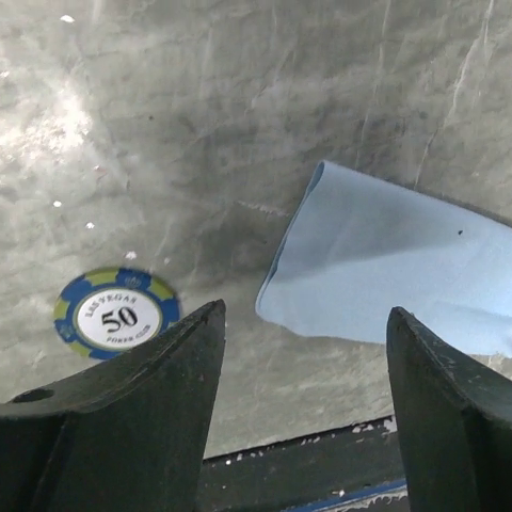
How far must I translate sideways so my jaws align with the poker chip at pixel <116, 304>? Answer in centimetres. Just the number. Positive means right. -6.4
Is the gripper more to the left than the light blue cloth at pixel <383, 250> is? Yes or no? yes
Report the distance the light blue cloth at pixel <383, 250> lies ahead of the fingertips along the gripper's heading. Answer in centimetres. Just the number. 3.2
